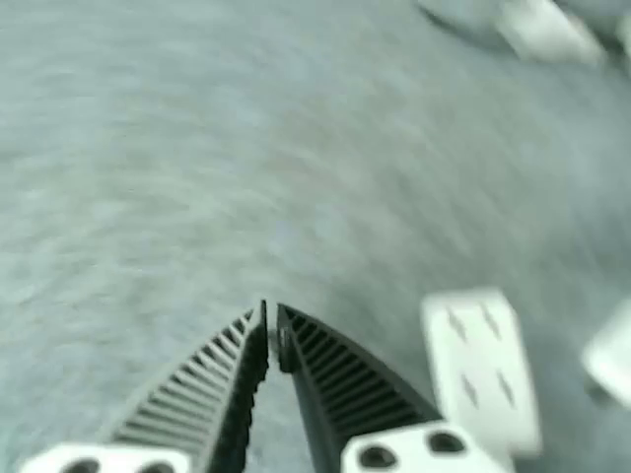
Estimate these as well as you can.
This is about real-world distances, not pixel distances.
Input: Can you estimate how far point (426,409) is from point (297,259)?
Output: 11.6 cm.
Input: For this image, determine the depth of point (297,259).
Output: 19.4 cm.
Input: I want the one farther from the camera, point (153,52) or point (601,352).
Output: Point (153,52).
